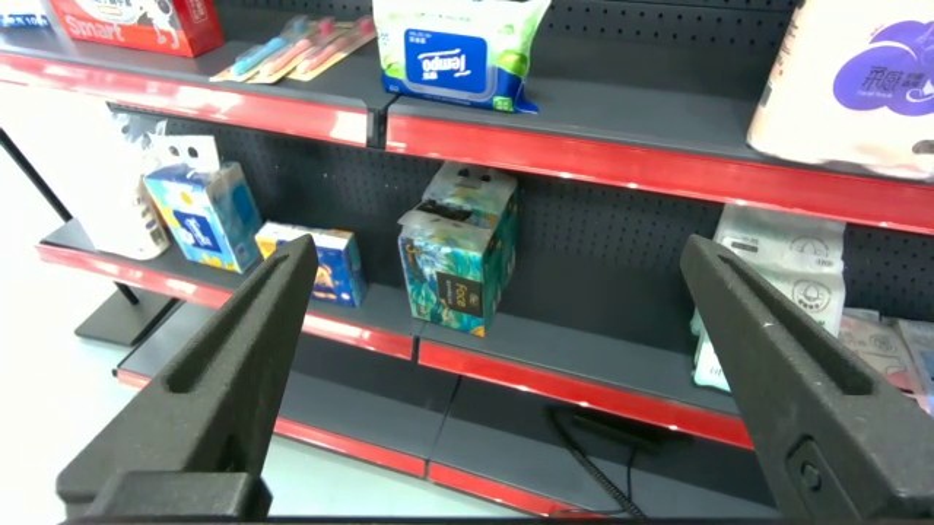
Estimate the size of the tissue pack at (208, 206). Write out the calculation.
Actual size ≈ 18.4 cm
Edges: (189, 168), (241, 271)
Apparent size = sqrt((241 - 189)^2 + (271 - 168)^2) = 115 px
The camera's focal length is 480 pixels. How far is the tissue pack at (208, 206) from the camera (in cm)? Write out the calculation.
Distance from the camera = focal length * actual size / apparent size = 480 * 18.4 / 115 = 76.8 cm
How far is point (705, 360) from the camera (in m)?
0.687
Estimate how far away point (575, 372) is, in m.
0.714
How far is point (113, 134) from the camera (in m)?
0.724
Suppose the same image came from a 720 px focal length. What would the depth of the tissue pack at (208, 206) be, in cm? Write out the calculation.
Distance from the camera = focal length * actual size / apparent size = 720 * 18.4 / 115 = 115.2 cm
